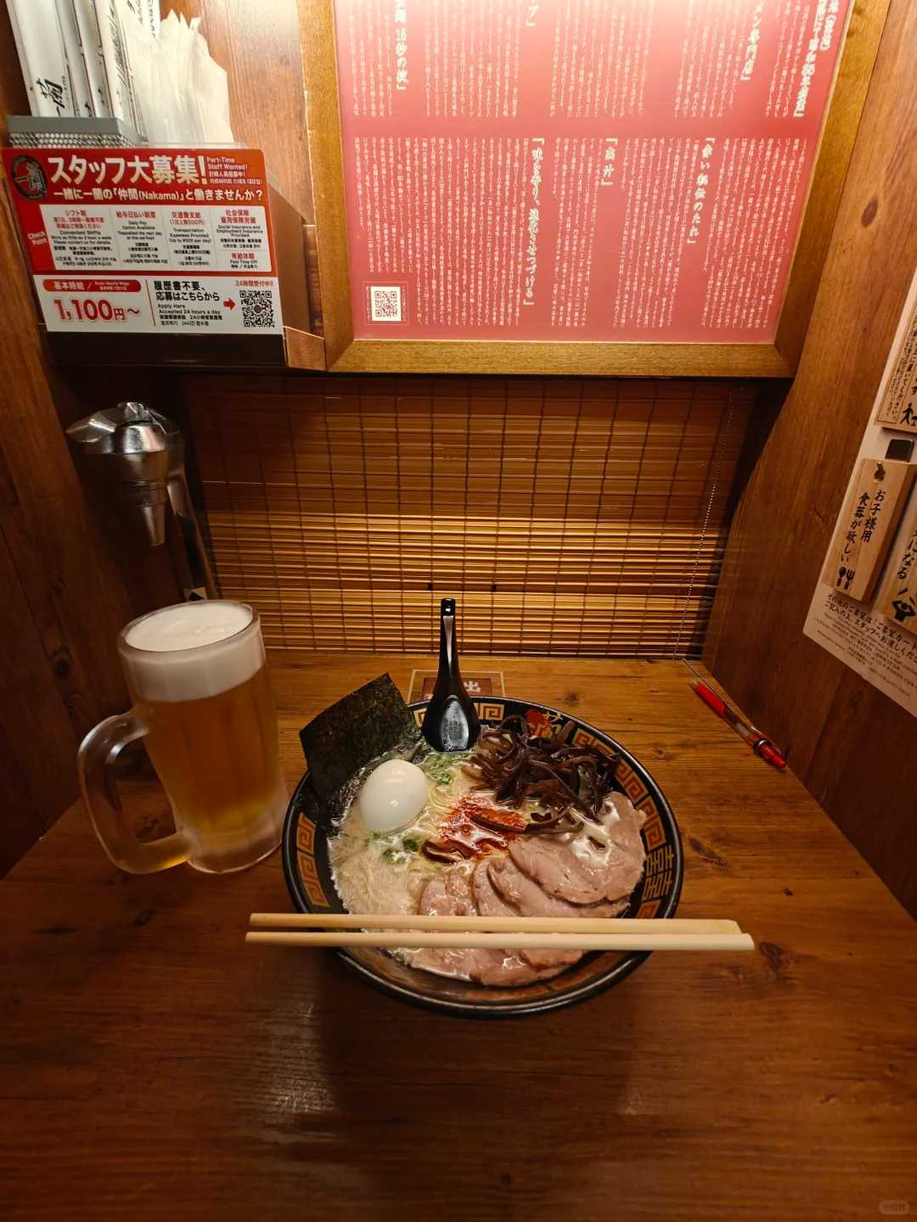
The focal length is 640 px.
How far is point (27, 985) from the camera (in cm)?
31.8
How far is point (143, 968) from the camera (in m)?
0.327
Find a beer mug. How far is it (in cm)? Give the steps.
Pixel: (194, 739)
Endpoints: (188, 864), (199, 602)
Size in the image = √((199 − 188)² + (864 − 602)²) = 262 px
Real size ≈ 14.0 cm
Distance from the camera = focal length × real size / size in the image = 640 × 14.0 / 262 = 34.2 cm
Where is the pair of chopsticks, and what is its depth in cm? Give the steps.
Pixel: (499, 932)
Endpoints: (250, 927), (752, 942)
Size in the image = √((752 − 250)² + (942 − 927)²) = 502 px
Real size ≈ 22.3 cm
Distance from the camera = focal length × real size / size in the image = 640 × 22.3 / 502 = 28.4 cm
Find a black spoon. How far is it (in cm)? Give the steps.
Pixel: (450, 694)
Endpoints: (445, 599), (452, 750)
Size in the image = √((452 − 445)² + (750 − 599)²) = 151 px
Real size ≈ 10.8 cm
Distance from the camera = focal length × real size / size in the image = 640 × 10.8 / 151 = 45.8 cm
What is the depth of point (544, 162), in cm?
42.5
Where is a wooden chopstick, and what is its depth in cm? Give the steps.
Pixel: (506, 940)
Endpoints: (246, 940), (752, 944)
Size in the image = √((752 − 246)² + (944 − 940)²) = 506 px
Real size ≈ 21.8 cm
Distance from the camera = focal length × real size / size in the image = 640 × 21.8 / 506 = 27.6 cm
